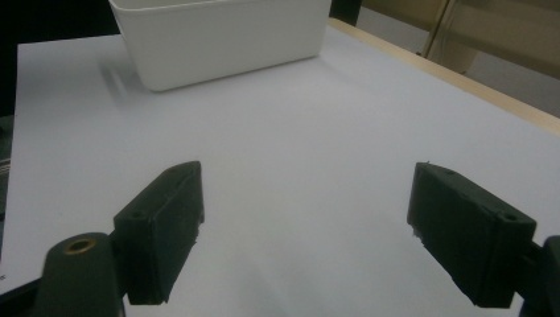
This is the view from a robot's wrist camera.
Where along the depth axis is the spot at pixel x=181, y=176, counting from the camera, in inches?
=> 3.3 inches
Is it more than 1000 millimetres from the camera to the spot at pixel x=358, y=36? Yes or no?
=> no
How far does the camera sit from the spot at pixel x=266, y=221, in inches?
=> 8.5 inches
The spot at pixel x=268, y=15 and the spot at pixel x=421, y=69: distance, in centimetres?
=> 25.8 centimetres
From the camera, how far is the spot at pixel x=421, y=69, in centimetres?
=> 44.6 centimetres
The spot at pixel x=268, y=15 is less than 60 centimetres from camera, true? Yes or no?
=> yes
